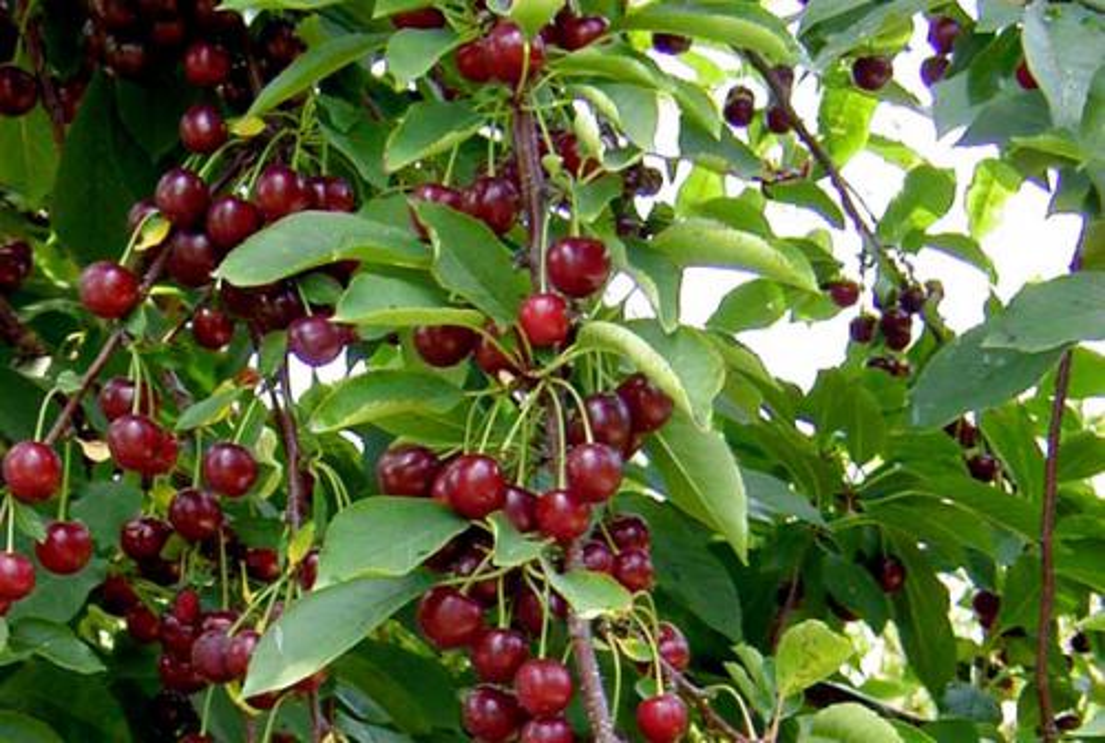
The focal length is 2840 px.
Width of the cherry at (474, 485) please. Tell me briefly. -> Edge to edge, the cherry at (474, 485) spans 1.8 cm.
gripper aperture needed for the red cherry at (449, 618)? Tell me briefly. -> The estimated width of the red cherry at (449, 618) is 1.8 cm.
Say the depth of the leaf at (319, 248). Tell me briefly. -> Along the camera's viewing axis, the leaf at (319, 248) is 80.9 cm out.
